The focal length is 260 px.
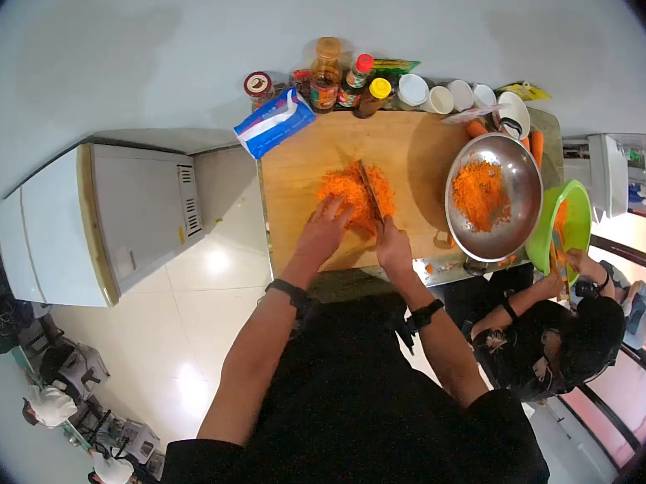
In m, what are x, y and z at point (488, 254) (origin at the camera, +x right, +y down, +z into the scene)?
(0.541, 0.044, 0.703)

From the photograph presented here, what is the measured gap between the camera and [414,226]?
2.248 feet

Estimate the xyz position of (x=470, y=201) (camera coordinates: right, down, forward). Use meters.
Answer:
(0.434, -0.116, 0.652)

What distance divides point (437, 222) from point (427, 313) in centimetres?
31.6

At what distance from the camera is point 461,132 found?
59.7 centimetres

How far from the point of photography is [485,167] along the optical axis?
0.624 meters

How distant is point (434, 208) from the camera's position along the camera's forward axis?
2.182ft

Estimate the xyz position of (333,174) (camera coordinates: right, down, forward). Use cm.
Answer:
(2.7, -16.3, 60.0)

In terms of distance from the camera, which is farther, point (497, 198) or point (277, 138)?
point (497, 198)

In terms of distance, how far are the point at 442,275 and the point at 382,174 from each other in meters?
0.382

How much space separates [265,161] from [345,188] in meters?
0.209

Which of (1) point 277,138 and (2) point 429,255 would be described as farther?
(2) point 429,255

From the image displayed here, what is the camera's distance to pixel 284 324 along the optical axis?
1.272 ft

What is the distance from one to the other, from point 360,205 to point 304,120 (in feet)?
0.779

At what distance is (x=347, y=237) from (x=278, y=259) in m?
0.190

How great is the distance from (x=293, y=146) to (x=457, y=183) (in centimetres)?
46.5

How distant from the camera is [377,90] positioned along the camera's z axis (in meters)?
0.427

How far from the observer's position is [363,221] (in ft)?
2.028

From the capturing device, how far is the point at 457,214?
66.5 cm

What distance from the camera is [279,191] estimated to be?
2.077 feet
